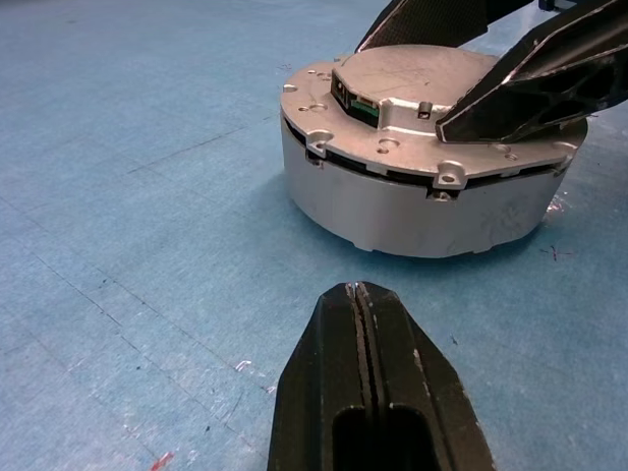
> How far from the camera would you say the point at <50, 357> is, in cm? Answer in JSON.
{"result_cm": 10.4}
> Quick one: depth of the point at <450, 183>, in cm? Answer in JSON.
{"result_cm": 9.9}
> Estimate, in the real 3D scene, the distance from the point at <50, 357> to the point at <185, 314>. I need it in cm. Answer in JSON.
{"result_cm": 3.5}
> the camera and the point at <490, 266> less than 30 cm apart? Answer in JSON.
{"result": true}
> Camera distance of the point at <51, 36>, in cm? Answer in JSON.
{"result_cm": 31.6}
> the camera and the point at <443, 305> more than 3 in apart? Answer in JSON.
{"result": true}
